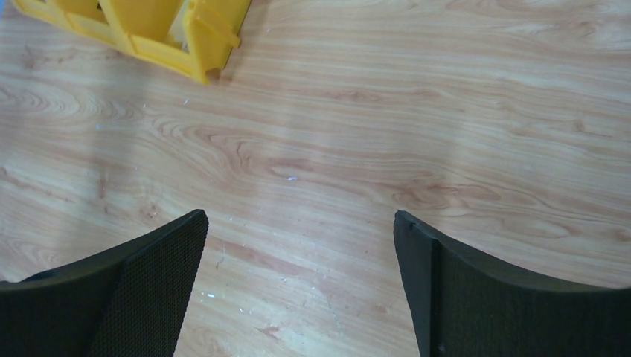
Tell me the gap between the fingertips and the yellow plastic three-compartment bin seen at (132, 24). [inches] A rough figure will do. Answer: roughly 13 in
